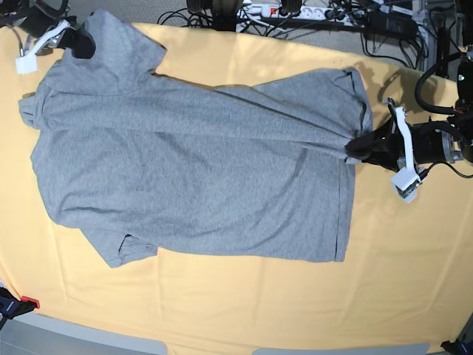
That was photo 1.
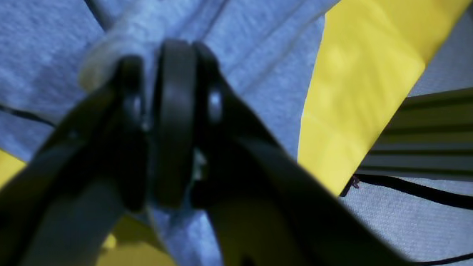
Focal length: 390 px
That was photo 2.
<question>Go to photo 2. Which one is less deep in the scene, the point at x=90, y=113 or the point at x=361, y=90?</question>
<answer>The point at x=90, y=113</answer>
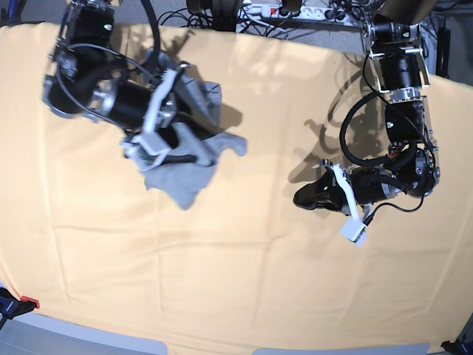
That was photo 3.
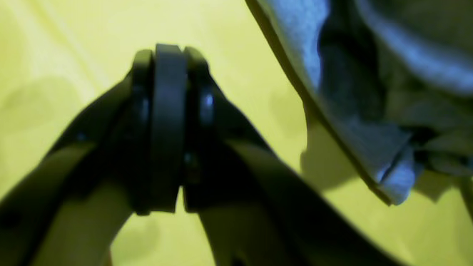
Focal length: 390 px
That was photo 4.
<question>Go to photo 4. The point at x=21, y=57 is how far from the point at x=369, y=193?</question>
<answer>Around 23.4 cm</answer>
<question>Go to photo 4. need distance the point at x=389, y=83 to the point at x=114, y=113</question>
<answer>Around 23.8 cm</answer>
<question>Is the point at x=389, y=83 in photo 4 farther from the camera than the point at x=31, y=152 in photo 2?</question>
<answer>Yep</answer>
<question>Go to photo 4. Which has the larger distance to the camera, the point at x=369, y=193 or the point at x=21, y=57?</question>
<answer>The point at x=369, y=193</answer>
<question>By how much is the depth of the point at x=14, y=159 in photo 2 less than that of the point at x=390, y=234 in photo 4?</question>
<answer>9.8 cm</answer>
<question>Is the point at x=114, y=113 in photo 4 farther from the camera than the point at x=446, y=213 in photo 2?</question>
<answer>Nope</answer>
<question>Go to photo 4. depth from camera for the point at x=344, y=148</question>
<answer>Around 28.2 cm</answer>
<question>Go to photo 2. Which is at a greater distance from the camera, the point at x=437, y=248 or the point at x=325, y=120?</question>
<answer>The point at x=437, y=248</answer>
